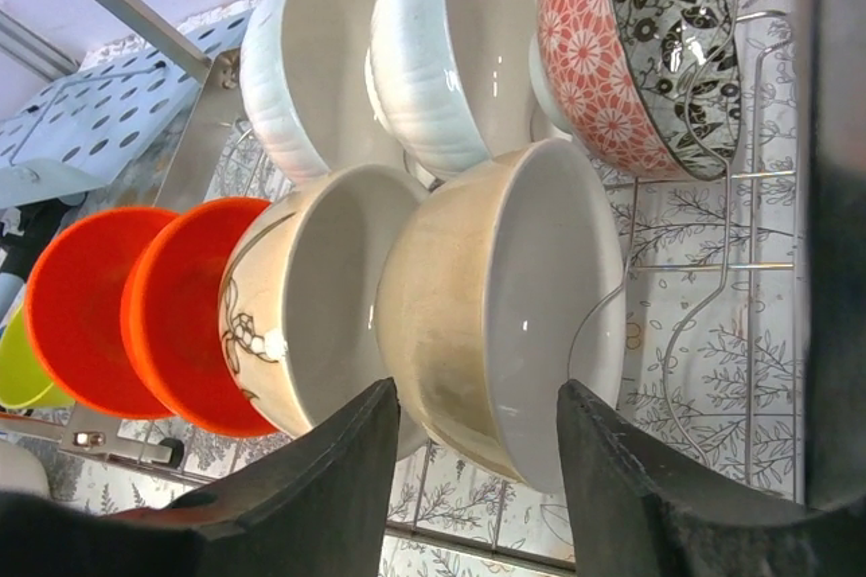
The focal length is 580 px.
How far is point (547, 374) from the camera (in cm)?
19.4
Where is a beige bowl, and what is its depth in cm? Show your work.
Pixel: (304, 264)
Edges: (283, 431), (337, 173)
Span in pixels = √((337 - 283)² + (431 - 173)²) = 264 px
True span ≈ 9.0 cm
Depth = focal length · true span / span in pixels = 580 · 9.0 / 264 = 19.8 cm
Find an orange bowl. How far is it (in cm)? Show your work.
Pixel: (75, 288)
Edges: (95, 410), (101, 215)
Span in pixels = √((101 - 95)² + (410 - 215)²) = 195 px
True span ≈ 9.7 cm
Depth = focal length · true span / span in pixels = 580 · 9.7 / 195 = 28.9 cm
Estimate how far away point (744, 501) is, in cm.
7.3
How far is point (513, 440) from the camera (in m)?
0.160
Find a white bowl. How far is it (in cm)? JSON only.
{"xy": [316, 127], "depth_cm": 25.4}
